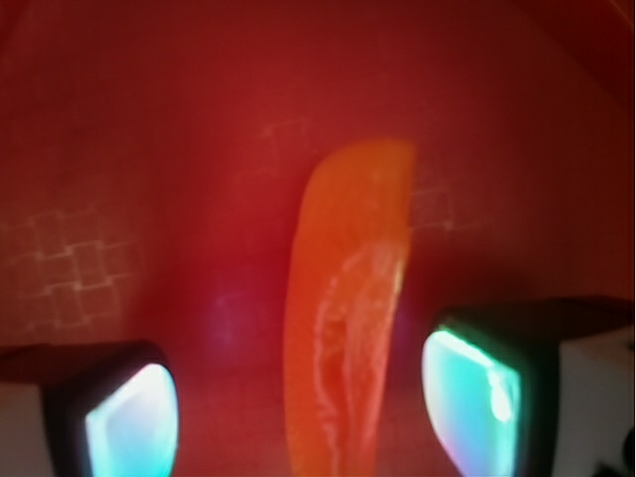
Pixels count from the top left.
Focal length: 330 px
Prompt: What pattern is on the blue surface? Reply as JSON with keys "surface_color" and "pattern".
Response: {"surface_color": "red, not blue", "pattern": "woven-looking"}

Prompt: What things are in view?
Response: A long orange slice-like piece, a red textured surface and two shiny gripper fingertips are in view.

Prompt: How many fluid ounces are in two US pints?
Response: 32 US fluid ounces

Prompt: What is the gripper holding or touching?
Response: The gripper doesn't appear to be holding anything, as its fingers are open.

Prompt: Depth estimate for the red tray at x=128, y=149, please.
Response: About 7.5 cm.

